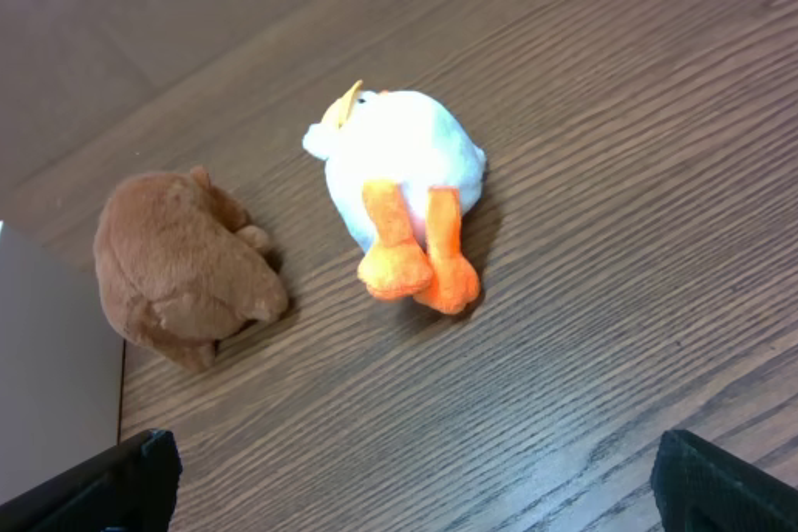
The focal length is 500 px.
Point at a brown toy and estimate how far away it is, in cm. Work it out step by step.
Location: (187, 279)
Edge pixels: (120, 184), (228, 334)
Span in the image = √((228 - 120)² + (334 - 184)²) = 185 px
Real span ≈ 9.7 cm
Distance = focal length × real span / span in the image = 500 × 9.7 / 185 = 26.2 cm
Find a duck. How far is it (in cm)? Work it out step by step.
Location: (398, 152)
Edge pixels: (346, 223), (484, 165)
Span in the image = √((484 - 346)² + (223 - 165)²) = 150 px
Real span ≈ 7.4 cm
Distance = focal length × real span / span in the image = 500 × 7.4 / 150 = 24.7 cm
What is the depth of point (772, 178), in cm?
22.4
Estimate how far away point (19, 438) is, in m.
0.227
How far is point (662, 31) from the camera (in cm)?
30.5
